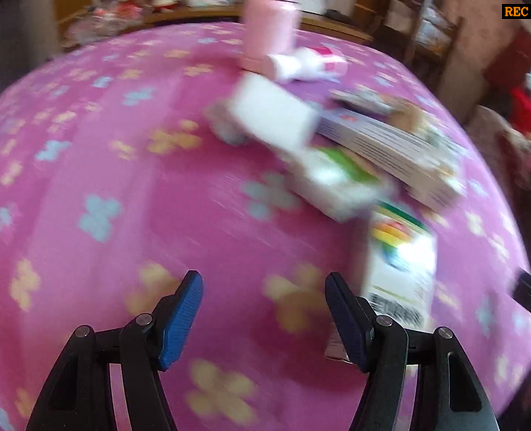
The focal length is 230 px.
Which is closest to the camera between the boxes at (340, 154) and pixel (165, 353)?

pixel (165, 353)

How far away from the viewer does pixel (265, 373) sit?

roughly 99 mm

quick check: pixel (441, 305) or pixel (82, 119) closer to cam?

pixel (441, 305)

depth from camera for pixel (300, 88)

roughly 250 mm

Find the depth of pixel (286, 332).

roughly 112 mm

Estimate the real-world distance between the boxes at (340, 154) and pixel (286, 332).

roughly 129 mm

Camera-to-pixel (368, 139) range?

roughly 160 mm

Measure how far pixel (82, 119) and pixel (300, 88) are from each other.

roughly 271 mm

